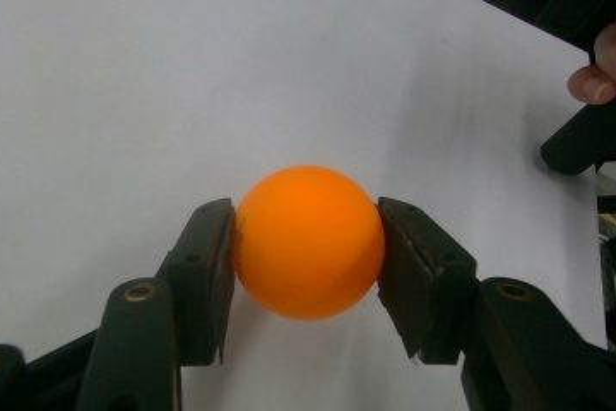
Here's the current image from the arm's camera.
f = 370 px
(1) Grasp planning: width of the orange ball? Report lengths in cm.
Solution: approximately 3.2 centimeters
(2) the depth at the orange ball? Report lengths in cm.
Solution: approximately 7.3 centimeters
